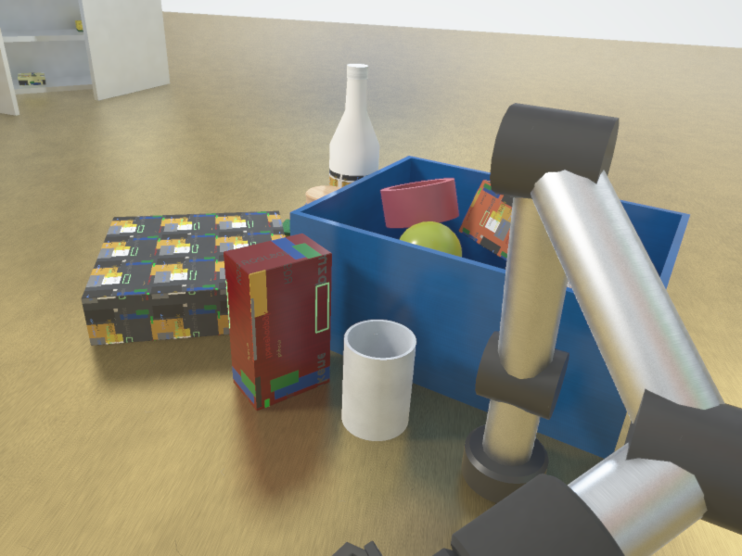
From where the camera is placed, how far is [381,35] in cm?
411.3

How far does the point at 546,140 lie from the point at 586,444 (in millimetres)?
372

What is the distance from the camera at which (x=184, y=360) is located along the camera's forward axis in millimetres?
709

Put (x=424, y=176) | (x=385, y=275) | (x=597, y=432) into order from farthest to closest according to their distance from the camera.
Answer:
(x=424, y=176), (x=385, y=275), (x=597, y=432)

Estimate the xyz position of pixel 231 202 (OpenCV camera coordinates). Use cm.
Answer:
(-27.6, -15.0, 117.3)

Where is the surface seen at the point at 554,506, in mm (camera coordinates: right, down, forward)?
(84, 104, 270)

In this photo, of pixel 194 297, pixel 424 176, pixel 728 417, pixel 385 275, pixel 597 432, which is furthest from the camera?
pixel 424 176

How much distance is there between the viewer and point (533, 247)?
1.312ft

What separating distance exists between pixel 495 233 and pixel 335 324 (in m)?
0.231

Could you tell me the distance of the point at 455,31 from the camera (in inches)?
182.04

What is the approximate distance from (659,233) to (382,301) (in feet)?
1.255

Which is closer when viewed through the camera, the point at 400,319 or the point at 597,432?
the point at 597,432

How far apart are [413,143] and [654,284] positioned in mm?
1368

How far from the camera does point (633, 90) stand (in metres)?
2.587

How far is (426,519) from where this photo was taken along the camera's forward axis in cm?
52.1

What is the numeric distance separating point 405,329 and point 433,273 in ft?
0.215

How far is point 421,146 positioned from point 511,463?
119.3 cm

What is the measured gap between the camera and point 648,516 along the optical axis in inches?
10.70

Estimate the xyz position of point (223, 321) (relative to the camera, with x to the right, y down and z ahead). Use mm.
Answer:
(-187, 55, 750)

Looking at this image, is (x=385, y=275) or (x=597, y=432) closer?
(x=597, y=432)

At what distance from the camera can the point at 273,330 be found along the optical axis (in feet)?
1.973

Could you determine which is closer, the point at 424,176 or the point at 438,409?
the point at 438,409

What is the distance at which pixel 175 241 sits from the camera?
84.4cm
